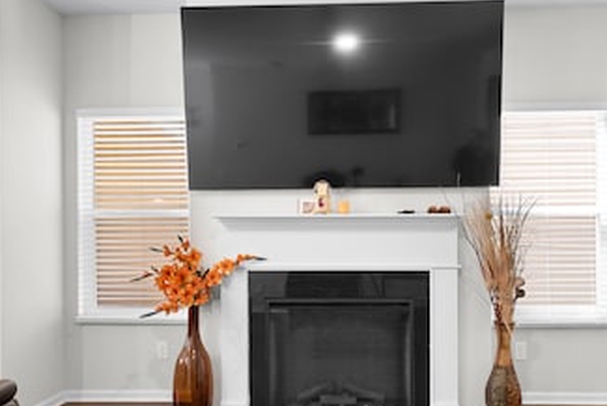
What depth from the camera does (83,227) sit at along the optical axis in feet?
15.5

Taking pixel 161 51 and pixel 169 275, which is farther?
pixel 161 51

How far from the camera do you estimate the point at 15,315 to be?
4023 millimetres

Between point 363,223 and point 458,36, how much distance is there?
126 cm

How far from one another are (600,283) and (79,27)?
162 inches

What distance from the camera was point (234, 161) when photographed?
4.04 metres

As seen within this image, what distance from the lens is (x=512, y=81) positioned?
4.44 metres

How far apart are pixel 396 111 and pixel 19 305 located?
2.62 m

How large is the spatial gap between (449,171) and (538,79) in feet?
3.72

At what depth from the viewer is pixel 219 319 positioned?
4.01 m

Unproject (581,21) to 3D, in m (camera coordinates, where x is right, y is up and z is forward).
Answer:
(1.94, 1.25, 4.42)

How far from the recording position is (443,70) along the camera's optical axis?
3.88 m

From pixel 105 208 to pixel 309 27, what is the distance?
6.57ft

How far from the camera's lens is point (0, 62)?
397 centimetres

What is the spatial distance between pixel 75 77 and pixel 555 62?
3409 millimetres

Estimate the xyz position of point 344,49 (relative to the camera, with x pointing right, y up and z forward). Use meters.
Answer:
(0.26, 0.92, 3.94)

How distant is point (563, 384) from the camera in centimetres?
429

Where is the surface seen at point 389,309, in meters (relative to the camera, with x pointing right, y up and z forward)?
(0.53, -0.65, 3.88)

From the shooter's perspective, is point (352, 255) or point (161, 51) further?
point (161, 51)

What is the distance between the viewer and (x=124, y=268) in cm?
472
